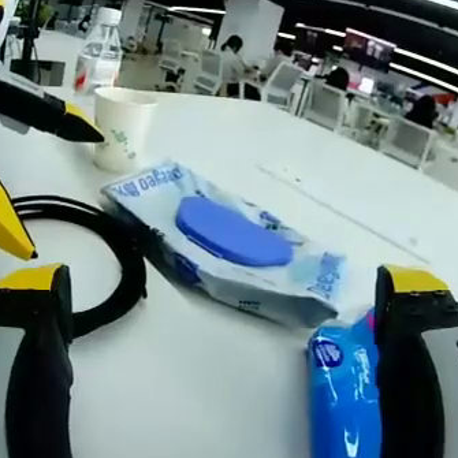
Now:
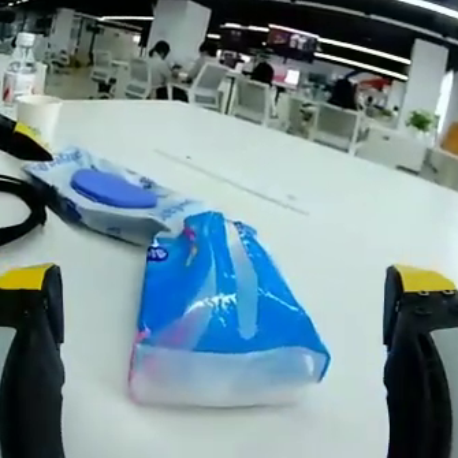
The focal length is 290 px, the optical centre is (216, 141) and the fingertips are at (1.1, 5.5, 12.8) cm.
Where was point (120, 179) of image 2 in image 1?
[238, 216]
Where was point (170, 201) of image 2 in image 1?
[307, 255]
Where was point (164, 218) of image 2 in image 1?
[326, 293]
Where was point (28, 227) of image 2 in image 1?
[126, 305]
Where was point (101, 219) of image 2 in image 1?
[233, 288]
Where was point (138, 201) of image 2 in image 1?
[274, 257]
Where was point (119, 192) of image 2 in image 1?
[248, 242]
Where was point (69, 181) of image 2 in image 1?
[173, 218]
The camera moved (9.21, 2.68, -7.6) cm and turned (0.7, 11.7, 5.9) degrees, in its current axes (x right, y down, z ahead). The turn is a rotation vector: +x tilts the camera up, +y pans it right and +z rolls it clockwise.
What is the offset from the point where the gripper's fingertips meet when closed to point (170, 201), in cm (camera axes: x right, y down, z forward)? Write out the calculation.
In image 1: (307, 255)
Lens distortion: too large to triangulate
Depth ≈ 31.5 cm
Right of the camera ≈ -5.2 cm
Down from the camera ≈ 6.7 cm
From the fingertips = (right, down, depth) - fingertips = (-5.2, 6.7, 31.5) - (1.1, 5.5, 12.8) = (-6.3, 1.2, 18.7) cm
Is that point where the fingertips would close? no
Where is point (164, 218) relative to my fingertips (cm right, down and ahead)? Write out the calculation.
In image 1: (326, 293)
Lens distortion: too large to triangulate
Depth ≈ 24.7 cm
Right of the camera ≈ -4.6 cm
Down from the camera ≈ 6.7 cm
From the fingertips = (right, down, depth) - fingertips = (-4.6, 6.7, 24.7) - (1.1, 5.5, 12.8) = (-5.7, 1.2, 11.9) cm
Is that point where the fingertips would close? no
